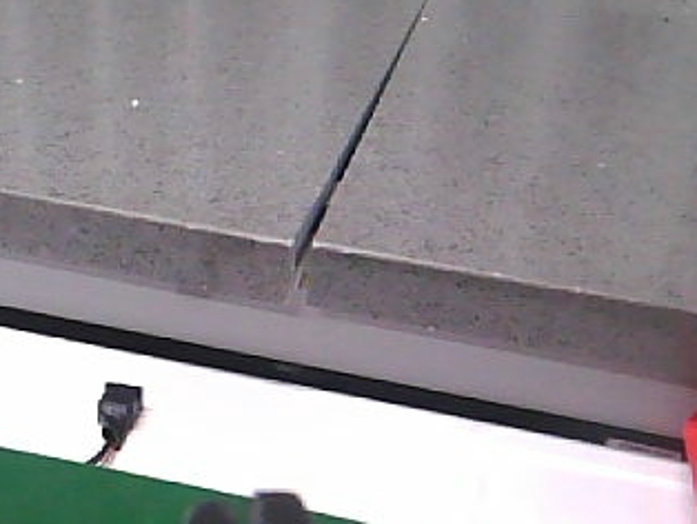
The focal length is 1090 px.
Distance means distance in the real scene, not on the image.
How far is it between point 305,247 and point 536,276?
0.118 metres

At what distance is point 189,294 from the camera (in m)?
0.616

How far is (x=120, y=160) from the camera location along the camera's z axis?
62.9 centimetres

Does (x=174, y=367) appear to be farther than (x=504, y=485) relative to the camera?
Yes

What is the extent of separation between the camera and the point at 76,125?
26.24 inches

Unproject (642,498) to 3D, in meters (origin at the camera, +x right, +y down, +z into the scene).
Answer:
(0.147, 0.120, 0.572)

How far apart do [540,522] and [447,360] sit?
103 mm

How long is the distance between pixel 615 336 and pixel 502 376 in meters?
0.070

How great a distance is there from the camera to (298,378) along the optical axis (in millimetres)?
627

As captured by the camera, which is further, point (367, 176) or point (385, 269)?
point (367, 176)

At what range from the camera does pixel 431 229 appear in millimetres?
595

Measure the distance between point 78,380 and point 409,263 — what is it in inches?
7.80

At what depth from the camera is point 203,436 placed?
1.882 ft

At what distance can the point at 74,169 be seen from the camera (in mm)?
612

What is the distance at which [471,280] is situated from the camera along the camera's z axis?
56.1 centimetres

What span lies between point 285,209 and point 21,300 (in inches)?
6.87

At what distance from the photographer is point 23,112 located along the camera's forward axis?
675mm

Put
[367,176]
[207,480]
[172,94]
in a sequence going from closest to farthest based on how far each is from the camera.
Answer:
[207,480] → [367,176] → [172,94]

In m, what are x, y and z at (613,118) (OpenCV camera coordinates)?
(0.178, -0.097, 0.769)

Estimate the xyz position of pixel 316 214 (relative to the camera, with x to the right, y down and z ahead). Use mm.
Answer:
(-18, -26, 604)

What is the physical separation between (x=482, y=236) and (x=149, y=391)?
0.659 feet

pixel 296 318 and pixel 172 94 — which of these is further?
pixel 172 94

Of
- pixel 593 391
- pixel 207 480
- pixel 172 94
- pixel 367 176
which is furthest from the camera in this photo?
pixel 172 94
